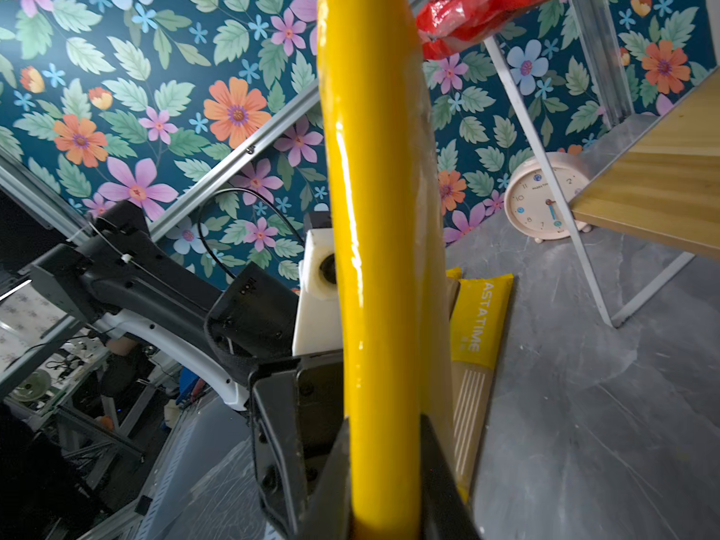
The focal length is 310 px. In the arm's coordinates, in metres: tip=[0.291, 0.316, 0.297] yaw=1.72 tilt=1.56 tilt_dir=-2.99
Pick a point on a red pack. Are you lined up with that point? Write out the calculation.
Red pack: pixel (471, 8)
Where the gripper would land if lowered vertically: below the picture
Offset right in the picture ≈ 0.097 m
Offset up in the picture ≈ 0.115 m
Picture right, in the arm's axes = (cos(yaw), sin(yaw)) = (cos(1.72), sin(1.72)) = (-0.149, 0.989)
Picture up, in the arm's axes = (-sin(yaw), cos(yaw)) = (-0.989, -0.149)
Move = offset right · picture right + offset up · picture up = 0.097 · (-0.149, 0.989) + 0.115 · (-0.989, -0.149) = (-0.128, 0.079) m
New position = tip + move = (0.291, 0.316) + (-0.128, 0.079) = (0.163, 0.395) m
Length of the move = √((-0.128)² + 0.079²) = 0.150 m
Lined up (within 0.02 m)? 0.150 ≥ 0.02, so no
